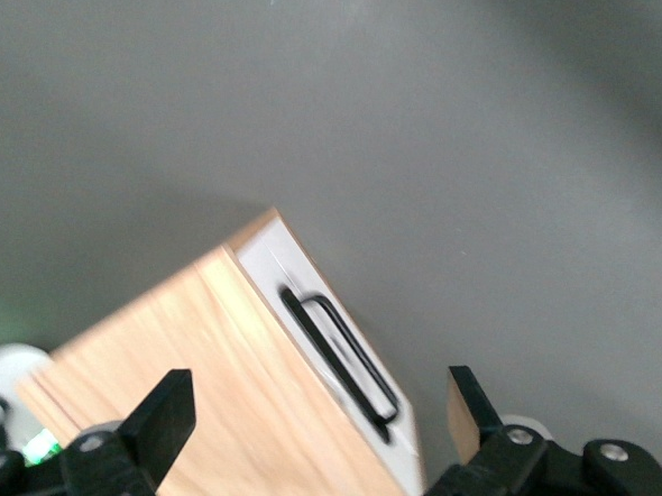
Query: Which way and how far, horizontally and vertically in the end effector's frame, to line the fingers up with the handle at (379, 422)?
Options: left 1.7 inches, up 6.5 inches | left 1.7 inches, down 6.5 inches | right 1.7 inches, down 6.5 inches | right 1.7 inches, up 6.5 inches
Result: right 1.7 inches, down 6.5 inches
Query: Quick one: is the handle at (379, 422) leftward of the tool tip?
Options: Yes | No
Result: No
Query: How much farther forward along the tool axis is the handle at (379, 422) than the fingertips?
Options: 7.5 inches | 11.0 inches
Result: 11.0 inches
